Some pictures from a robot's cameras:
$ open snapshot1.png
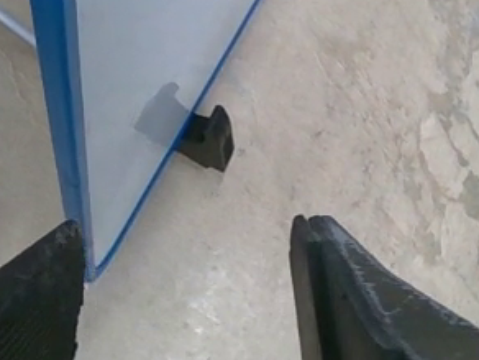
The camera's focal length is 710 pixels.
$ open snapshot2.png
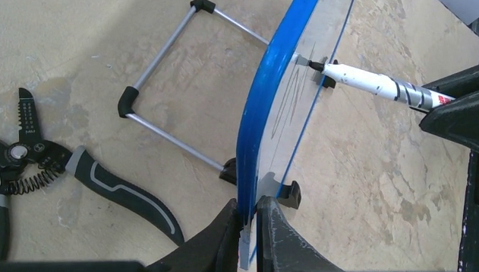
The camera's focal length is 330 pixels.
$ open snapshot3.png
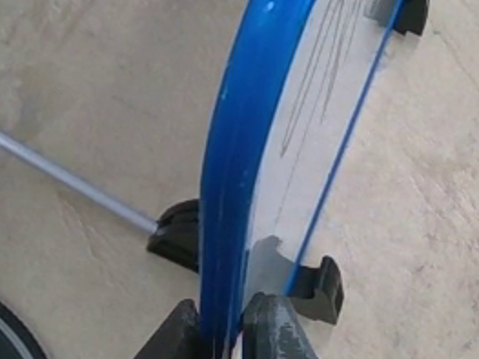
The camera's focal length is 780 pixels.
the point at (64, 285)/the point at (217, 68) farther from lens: The point at (217, 68)
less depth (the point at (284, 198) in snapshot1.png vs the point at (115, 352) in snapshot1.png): The point at (115, 352) in snapshot1.png
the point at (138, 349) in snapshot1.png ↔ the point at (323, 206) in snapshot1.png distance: 10.7 cm
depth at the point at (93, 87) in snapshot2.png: 27.7 cm
